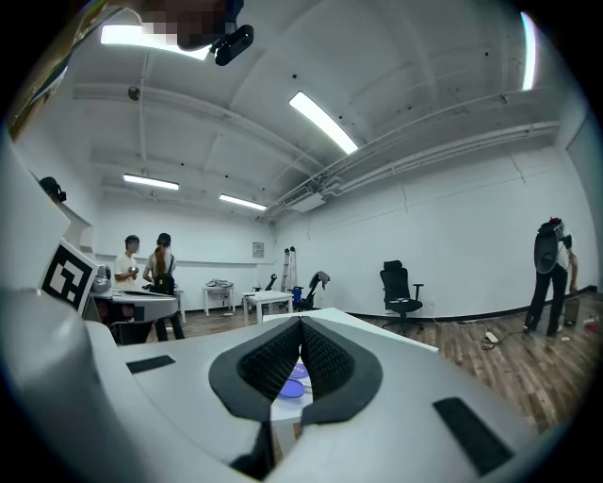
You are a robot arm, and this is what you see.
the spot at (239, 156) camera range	2.592 m
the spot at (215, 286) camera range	3.503 m
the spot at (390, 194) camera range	2.629 m
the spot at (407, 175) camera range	2.358 m
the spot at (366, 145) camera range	1.929 m
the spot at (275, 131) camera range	2.208 m
